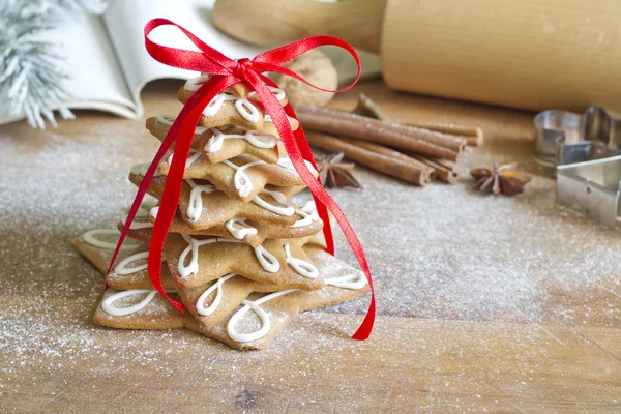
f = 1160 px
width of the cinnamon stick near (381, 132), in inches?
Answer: roughly 0.4in
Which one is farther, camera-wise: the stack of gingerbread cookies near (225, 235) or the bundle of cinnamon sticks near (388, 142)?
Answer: the bundle of cinnamon sticks
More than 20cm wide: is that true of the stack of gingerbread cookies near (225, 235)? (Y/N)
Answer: N
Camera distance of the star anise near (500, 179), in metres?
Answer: roughly 0.533m
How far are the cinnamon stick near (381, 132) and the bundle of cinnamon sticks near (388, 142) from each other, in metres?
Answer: roughly 0.006m
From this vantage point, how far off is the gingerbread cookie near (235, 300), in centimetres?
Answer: roughly 42.3cm
